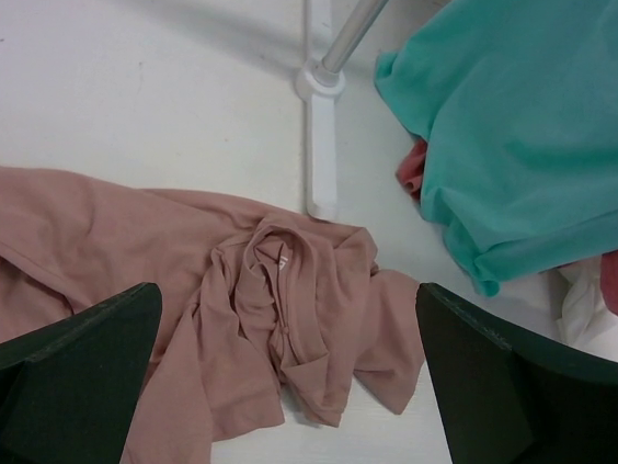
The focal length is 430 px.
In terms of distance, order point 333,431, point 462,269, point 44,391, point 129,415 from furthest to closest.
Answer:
point 462,269 → point 333,431 → point 129,415 → point 44,391

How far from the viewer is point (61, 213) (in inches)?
13.34

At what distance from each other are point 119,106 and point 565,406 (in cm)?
46.5

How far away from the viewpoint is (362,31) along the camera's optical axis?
1.443ft

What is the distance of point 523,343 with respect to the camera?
0.089 m

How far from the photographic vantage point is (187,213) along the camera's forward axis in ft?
1.294

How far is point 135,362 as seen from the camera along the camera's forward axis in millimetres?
128

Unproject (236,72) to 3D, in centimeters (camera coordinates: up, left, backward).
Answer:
(18.6, 8.5, -50.3)

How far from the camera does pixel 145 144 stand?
432 millimetres

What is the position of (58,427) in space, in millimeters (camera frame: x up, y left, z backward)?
(-41, 53, -88)

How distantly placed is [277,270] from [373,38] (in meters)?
0.390

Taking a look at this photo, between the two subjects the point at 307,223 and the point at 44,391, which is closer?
the point at 44,391

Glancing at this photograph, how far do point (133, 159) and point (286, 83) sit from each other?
0.209 metres

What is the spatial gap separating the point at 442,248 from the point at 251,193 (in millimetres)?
240

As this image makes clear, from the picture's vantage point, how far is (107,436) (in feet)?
0.358

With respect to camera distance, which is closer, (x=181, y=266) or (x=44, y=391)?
(x=44, y=391)

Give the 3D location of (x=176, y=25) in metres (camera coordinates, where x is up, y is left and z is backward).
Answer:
(0.239, 0.153, -0.497)

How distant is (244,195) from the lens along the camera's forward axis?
1.479 feet

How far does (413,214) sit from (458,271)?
0.087 m

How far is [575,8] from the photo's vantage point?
1.445 feet

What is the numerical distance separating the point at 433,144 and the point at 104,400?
50.1 cm

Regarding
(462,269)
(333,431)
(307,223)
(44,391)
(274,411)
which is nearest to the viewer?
(44,391)

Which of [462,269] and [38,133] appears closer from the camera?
[38,133]
